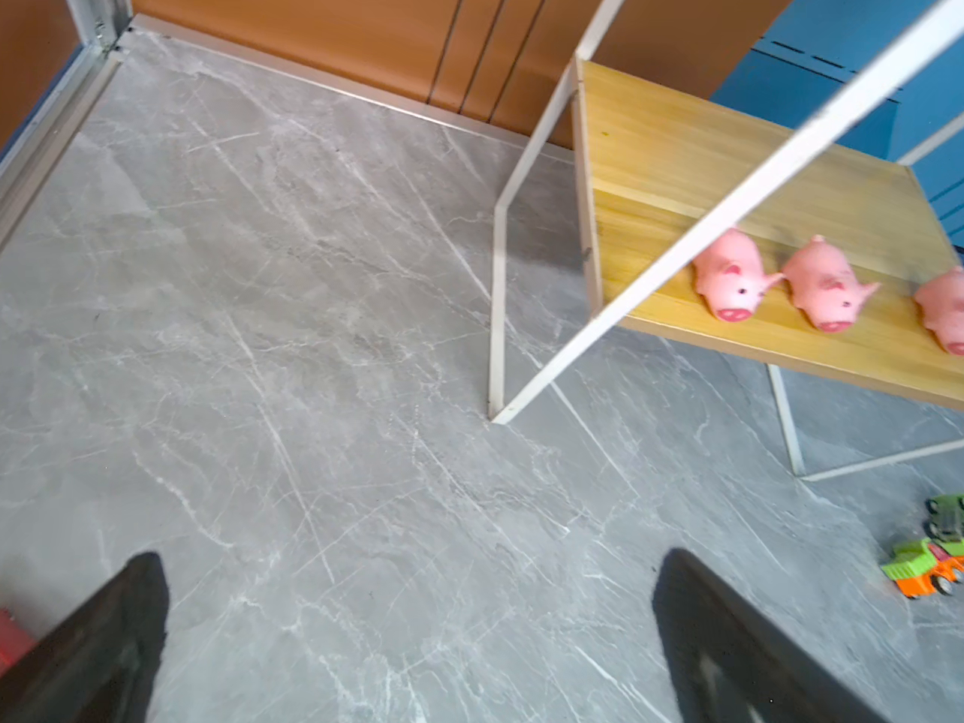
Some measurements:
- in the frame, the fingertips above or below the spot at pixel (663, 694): above
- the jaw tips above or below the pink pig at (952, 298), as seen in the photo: below
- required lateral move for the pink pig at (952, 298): right
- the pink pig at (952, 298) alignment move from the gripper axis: 32.6 cm to the right / 5.2 cm down
